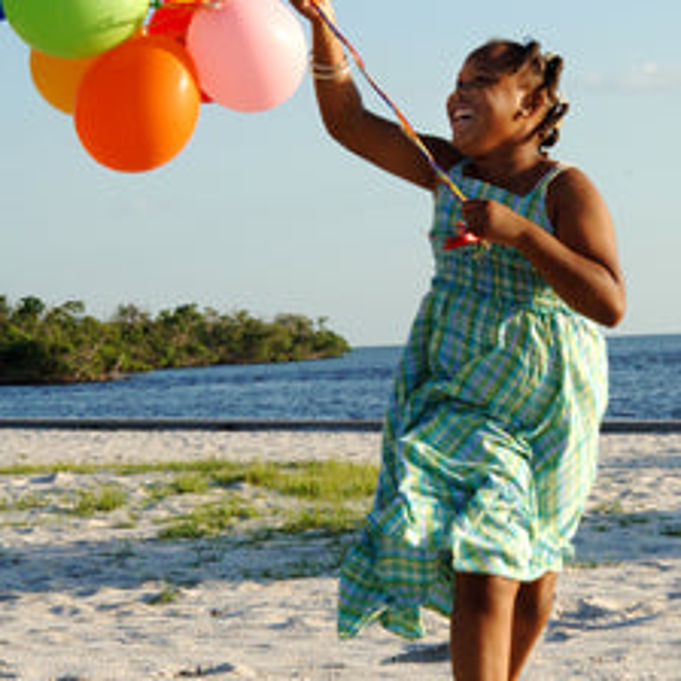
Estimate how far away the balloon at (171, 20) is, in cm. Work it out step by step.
Opposite edges: (189, 4), (176, 43)
Actual size: about 11.2 cm
Size in the image = sqrt((189 - 176)^2 + (43 - 4)^2) = 41 px
Focal length: about 1570 px
Depth = focal length * actual size / size in the image = 1570 * 11.2 / 41 = 428.9 cm
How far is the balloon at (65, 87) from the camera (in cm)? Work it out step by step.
Opposite edges: (92, 58), (70, 116)
Actual size: about 17.3 cm
Size in the image = sqrt((92 - 70)^2 + (116 - 58)^2) = 62 px
Depth = focal length * actual size / size in the image = 1570 * 17.3 / 62 = 438.1 cm
